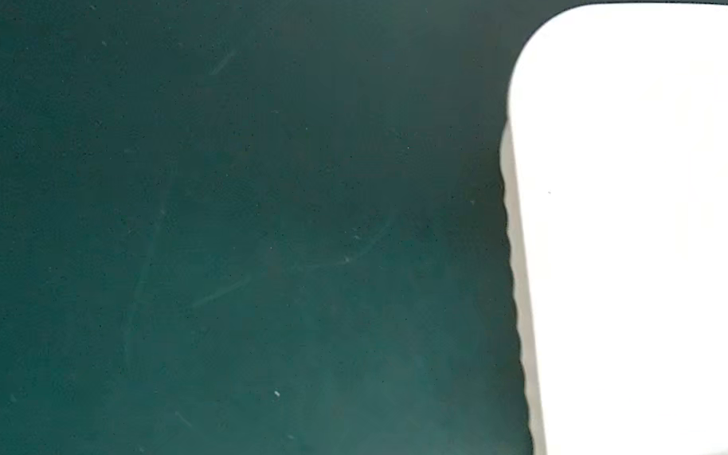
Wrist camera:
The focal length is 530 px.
The distance between the camera and point 37,354 comes out to twenty-seven centimetres.
The estimated depth of point 478,23 from the camera is thirty centimetres.
Relative to the camera, point 103,361 sits at a depth of twenty-seven centimetres.
The camera sees point 598,52 at a depth of twenty-five centimetres.
